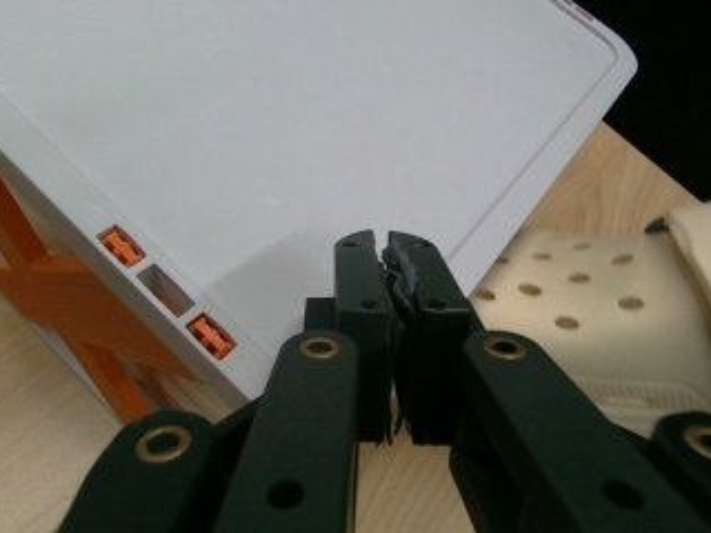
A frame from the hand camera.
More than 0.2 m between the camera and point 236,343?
Nope.
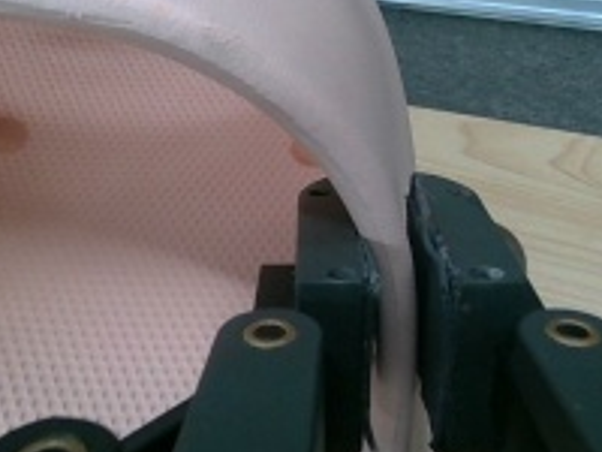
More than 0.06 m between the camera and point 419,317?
Yep.
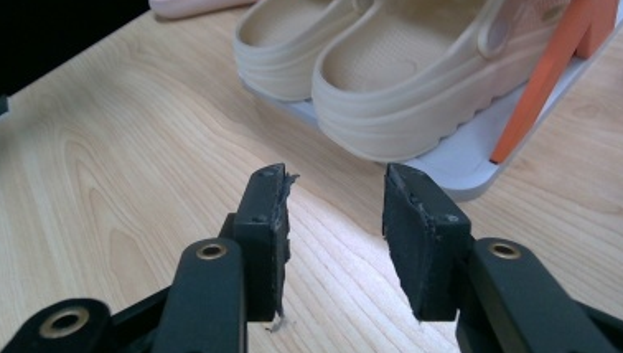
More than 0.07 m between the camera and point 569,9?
Yep.
